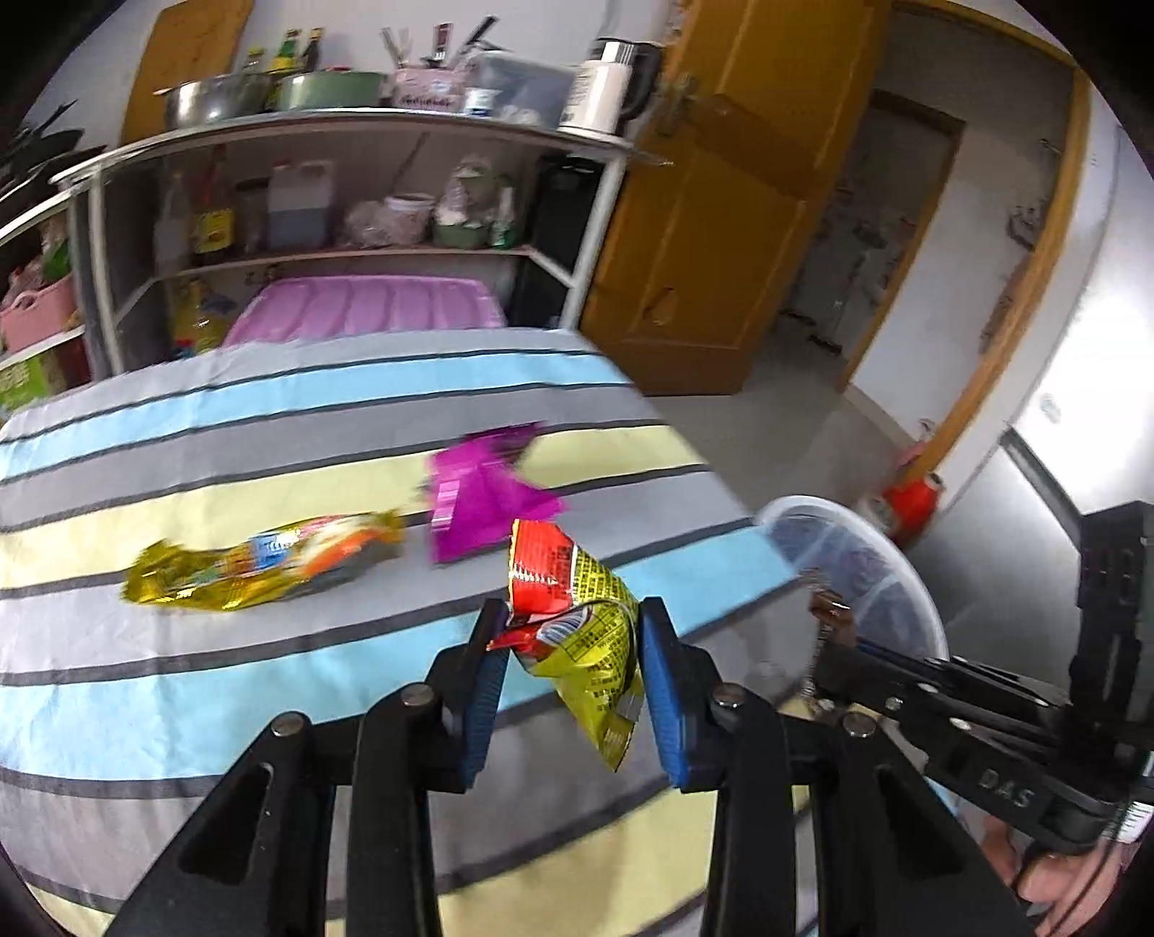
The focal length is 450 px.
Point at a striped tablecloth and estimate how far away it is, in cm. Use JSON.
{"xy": [217, 693], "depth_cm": 11.6}
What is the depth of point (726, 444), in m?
1.35
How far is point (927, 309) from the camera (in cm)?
162.4
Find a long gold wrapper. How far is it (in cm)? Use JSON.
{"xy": [260, 566], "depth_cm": 14.8}
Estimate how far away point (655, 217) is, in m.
0.93
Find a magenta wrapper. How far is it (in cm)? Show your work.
Position in the image: (484, 502)
Edges: (470, 433), (501, 546)
Size in the image = sqrt((501 - 470)**2 + (546 - 433)**2) = 117 px
Real size ~ 5.4 cm
Distance from the camera = focal length * real size / size in the image = 450 * 5.4 / 117 = 20.8 cm
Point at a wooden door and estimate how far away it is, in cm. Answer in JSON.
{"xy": [722, 238], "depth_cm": 106.0}
